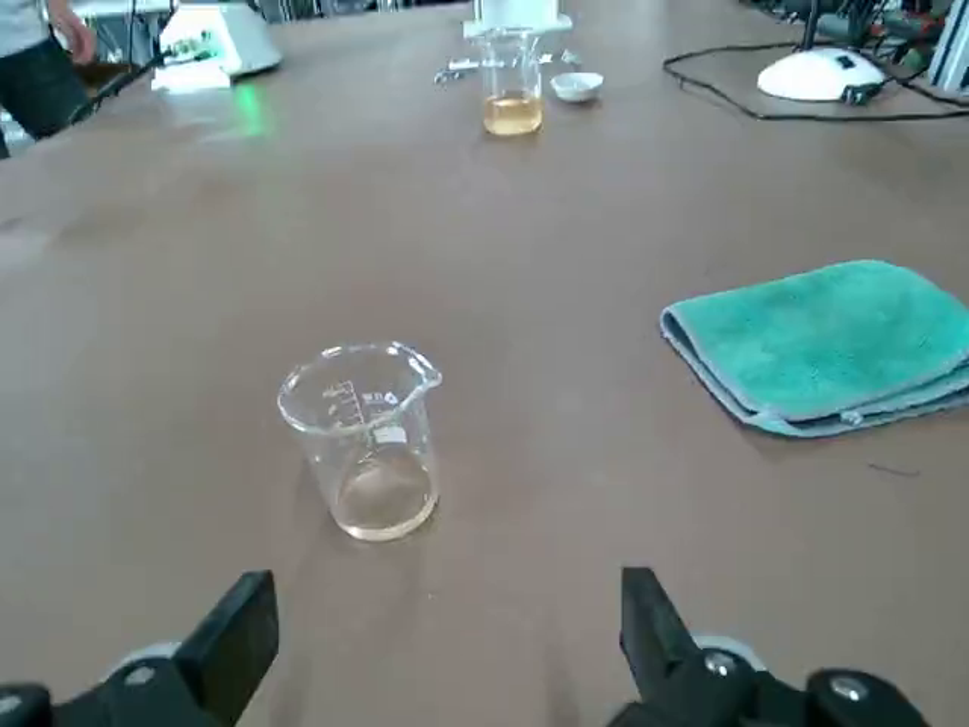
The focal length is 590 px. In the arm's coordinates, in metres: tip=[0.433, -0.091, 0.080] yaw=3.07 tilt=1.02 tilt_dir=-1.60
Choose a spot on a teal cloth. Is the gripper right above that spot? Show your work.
Teal cloth: at (824, 346)
Spot straight below the gripper: (481, 702)
Error right in the picture ≈ 0.190 m
Error up in the picture ≈ 0.167 m
Picture right, in the arm's axes = (cos(yaw), sin(yaw)) = (cos(3.07), sin(3.07)) = (-0.997, 0.072)
Picture up, in the arm's axes = (-sin(yaw), cos(yaw)) = (-0.072, -0.997)
Move = error right × picture right + error up × picture up = 0.190 × (-0.997, 0.072) + 0.167 × (-0.072, -0.997) = (-0.201, -0.153) m
New position = tip + move = (0.433, -0.091) + (-0.201, -0.153) = (0.232, -0.244) m
Length of the move = √((-0.201)² + (-0.153)²) = 0.253 m
Lined up (within 0.02 m)? 0.253 ≥ 0.02, so no
